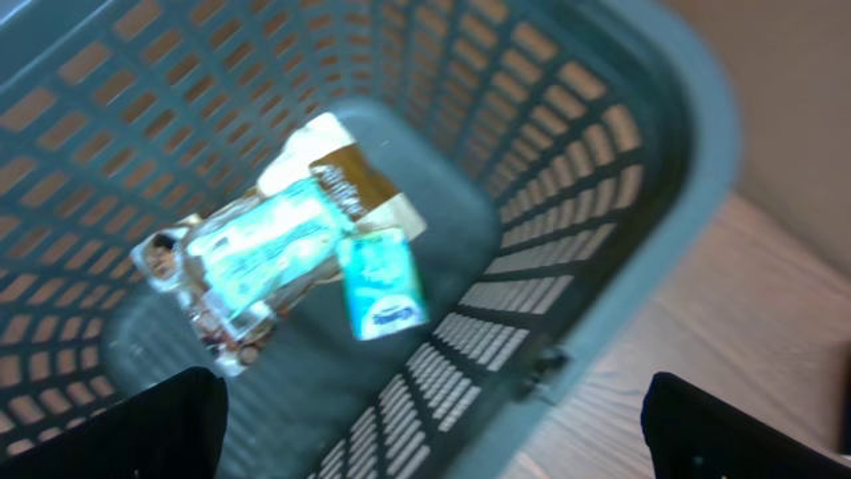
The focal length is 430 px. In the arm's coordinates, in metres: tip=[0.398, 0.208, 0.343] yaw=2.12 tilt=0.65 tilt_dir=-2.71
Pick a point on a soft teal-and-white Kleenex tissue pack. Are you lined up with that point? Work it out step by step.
Soft teal-and-white Kleenex tissue pack: pixel (374, 253)
Going straight down, the gripper lands at: (394, 340)
Offset right in the picture ≈ -0.018 m
Offset up in the picture ≈ 0.065 m
Picture right, in the arm's axes = (cos(yaw), sin(yaw)) = (cos(2.12), sin(2.12)) = (-0.522, 0.853)
Picture up, in the arm's axes = (-sin(yaw), cos(yaw)) = (-0.853, -0.522)
Move = offset right × picture right + offset up × picture up = -0.018 × (-0.522, 0.853) + 0.065 × (-0.853, -0.522) = (-0.046, -0.049) m
Goal = tip + move = (0.398, 0.208) + (-0.046, -0.049) = (0.352, 0.159) m
Length of the move = √((-0.046)² + (-0.049)²) = 0.067 m
Lined up (within 0.02 m)? 0.067 ≥ 0.02, so no
